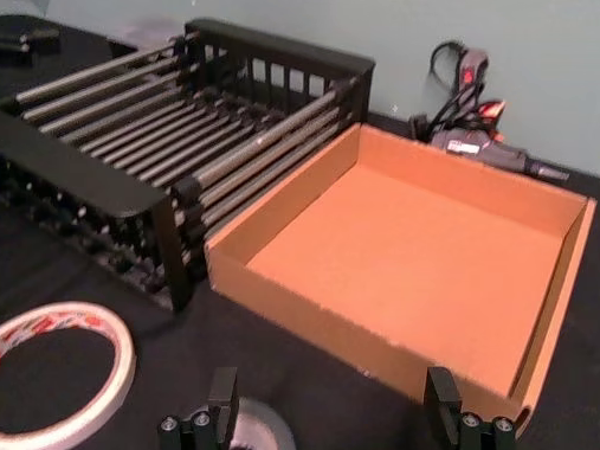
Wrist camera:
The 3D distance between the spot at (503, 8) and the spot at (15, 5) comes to 83 cm.
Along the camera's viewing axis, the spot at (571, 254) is 30 cm out.
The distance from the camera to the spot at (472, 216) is 38 cm.
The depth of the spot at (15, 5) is 85 cm.
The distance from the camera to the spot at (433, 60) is 46 cm.
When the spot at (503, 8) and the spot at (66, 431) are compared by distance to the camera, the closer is the spot at (66, 431).
